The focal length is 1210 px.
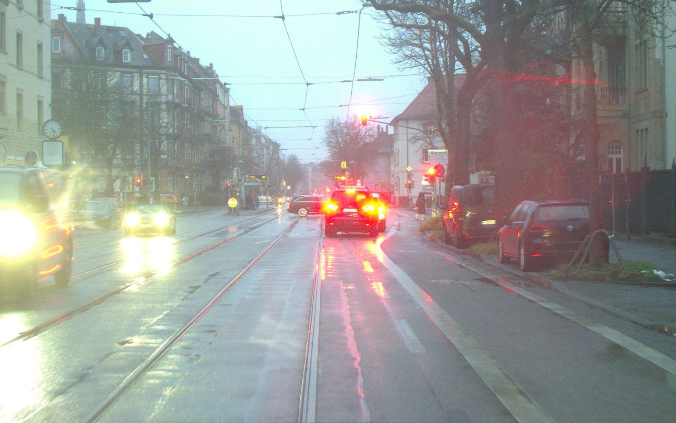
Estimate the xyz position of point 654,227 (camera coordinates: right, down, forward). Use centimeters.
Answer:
(886, 57, 3355)

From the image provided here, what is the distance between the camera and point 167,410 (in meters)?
8.37

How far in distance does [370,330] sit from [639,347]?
2.89 metres

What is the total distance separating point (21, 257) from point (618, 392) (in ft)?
33.2

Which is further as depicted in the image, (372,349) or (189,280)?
(189,280)

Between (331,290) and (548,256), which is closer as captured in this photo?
(331,290)

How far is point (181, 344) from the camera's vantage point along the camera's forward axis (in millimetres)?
12263

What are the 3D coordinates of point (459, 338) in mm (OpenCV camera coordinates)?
(1297, 1365, 12624)

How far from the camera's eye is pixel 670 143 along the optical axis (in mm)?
53724

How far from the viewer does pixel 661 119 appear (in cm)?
5440

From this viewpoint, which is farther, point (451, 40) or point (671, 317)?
point (451, 40)

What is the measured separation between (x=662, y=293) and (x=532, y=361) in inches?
328

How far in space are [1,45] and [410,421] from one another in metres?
54.6

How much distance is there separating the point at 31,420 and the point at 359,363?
346 cm

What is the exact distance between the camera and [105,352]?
11.5 m

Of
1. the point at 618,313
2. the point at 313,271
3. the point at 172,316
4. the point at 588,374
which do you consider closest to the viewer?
the point at 588,374

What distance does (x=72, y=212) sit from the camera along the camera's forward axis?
19.8m

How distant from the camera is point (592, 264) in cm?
2073

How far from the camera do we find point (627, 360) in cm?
1119

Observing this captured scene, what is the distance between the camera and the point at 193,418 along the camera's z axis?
809 cm

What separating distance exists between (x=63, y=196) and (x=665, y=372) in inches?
454

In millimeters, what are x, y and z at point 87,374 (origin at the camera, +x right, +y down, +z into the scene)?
(-2089, 1395, 10154)

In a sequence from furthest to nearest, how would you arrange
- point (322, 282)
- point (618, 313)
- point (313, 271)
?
point (313, 271) → point (322, 282) → point (618, 313)
